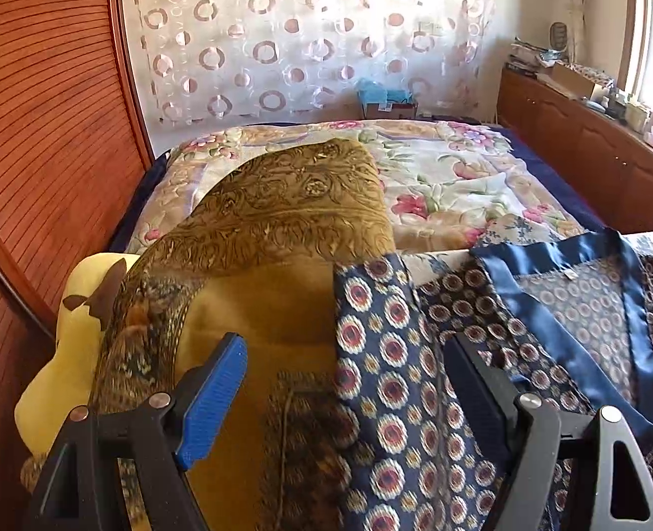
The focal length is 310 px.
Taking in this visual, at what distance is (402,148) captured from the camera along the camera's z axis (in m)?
1.024

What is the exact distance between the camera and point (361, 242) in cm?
17.7

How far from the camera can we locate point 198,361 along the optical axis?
14.2 cm

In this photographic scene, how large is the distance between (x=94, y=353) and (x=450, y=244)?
0.661 metres

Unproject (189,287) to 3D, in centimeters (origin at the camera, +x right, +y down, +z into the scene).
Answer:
(-8.3, 1.3, 17.4)

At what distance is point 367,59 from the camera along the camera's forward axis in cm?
155.7

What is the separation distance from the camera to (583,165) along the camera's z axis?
3.781 ft

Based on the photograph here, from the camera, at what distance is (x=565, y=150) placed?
1.260m

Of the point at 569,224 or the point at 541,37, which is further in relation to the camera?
the point at 541,37

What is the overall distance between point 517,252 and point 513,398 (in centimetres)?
23.3

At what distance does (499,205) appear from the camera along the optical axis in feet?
2.464

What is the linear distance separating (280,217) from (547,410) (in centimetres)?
17.3

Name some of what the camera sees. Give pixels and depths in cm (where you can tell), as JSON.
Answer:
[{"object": "slatted wooden wardrobe", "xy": [26, 123]}, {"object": "yellow plush toy", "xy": [66, 364]}, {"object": "mustard patterned blanket", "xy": [272, 223], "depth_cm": 19.1}]

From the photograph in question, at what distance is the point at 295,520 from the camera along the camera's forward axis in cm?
9.0

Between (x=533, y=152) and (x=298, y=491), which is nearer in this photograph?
(x=298, y=491)

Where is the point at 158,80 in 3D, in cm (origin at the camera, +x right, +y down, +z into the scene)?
(-103.6, -110.0, 142.1)

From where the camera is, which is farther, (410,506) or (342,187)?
(342,187)

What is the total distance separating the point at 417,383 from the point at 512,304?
0.140 metres
